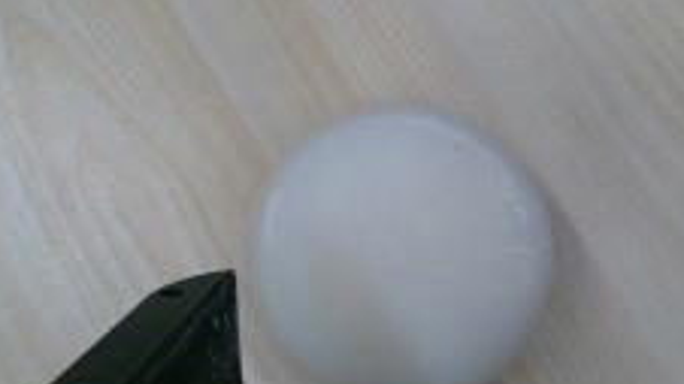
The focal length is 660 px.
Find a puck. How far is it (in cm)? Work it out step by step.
Position in the image: (401, 255)
Endpoints: (291, 156), (508, 357)
Size in the image = √((508 - 291)² + (357 - 156)²) = 296 px
Real size ≈ 6.1 cm
Depth = focal length · real size / size in the image = 660 · 6.1 / 296 = 13.6 cm
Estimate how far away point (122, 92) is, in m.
0.169
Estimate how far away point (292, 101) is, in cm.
17.1
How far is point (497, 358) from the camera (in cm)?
13.5
